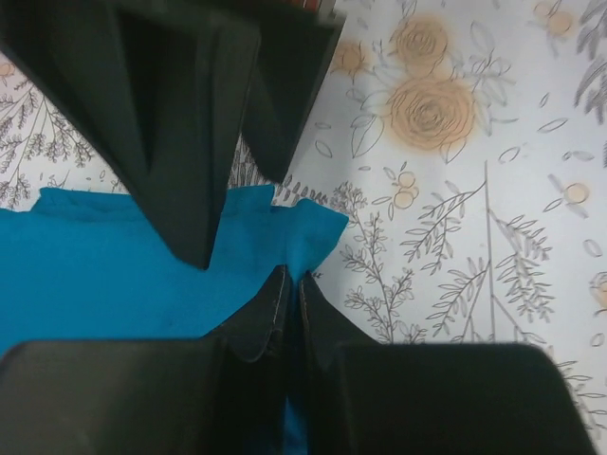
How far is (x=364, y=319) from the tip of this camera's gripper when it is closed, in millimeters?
50

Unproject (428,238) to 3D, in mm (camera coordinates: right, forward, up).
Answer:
(64, 179, -4)

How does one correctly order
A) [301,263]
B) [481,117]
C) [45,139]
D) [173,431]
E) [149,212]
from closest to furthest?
[173,431] → [149,212] → [301,263] → [481,117] → [45,139]

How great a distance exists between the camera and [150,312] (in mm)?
189

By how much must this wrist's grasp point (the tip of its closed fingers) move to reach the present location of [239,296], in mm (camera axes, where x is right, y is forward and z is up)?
(-26, 32, -14)

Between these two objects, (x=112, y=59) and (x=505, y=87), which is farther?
(x=505, y=87)

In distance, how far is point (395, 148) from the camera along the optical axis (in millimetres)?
191

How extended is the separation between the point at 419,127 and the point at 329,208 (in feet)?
0.20

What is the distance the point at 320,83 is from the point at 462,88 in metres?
0.08

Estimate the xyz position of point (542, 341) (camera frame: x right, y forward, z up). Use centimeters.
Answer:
(10.8, 16.0, -4.8)

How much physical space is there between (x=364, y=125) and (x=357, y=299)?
0.296 ft

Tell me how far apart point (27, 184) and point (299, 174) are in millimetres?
176

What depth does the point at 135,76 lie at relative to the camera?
0.09 meters

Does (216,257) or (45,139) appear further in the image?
(45,139)

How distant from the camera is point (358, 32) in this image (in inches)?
8.16

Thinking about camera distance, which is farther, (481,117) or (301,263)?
(481,117)

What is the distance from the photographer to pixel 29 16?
0.304 ft

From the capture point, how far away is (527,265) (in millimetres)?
167

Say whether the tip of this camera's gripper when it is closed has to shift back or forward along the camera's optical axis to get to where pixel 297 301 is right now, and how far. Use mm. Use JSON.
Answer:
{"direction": "back", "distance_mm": 38}

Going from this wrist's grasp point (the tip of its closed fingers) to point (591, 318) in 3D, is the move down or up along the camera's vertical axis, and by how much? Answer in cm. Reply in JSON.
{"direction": "down", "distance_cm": 2.0}

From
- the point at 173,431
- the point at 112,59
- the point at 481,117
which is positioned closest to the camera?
the point at 173,431

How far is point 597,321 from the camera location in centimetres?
15.8

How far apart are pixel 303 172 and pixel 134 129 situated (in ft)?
0.35

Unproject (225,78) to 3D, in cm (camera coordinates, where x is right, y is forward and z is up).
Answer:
(-1.6, 8.5, 3.5)

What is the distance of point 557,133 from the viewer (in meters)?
0.18

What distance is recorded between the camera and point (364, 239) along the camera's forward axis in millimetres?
185

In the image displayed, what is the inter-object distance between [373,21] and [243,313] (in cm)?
18.7
